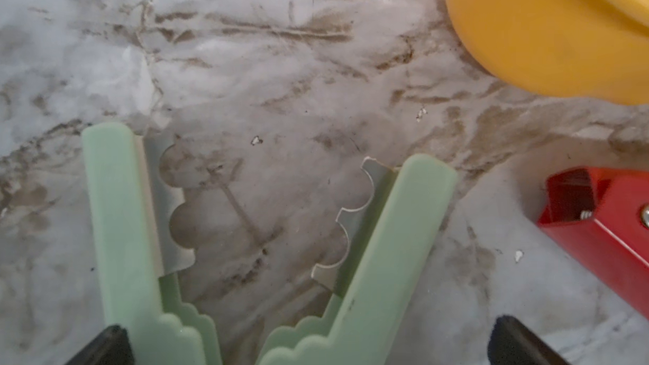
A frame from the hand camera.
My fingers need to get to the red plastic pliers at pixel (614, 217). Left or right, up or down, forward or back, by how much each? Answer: right 9.3 centimetres / up 2.1 centimetres / forward 2.3 centimetres
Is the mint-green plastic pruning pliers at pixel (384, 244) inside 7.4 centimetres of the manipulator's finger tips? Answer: yes
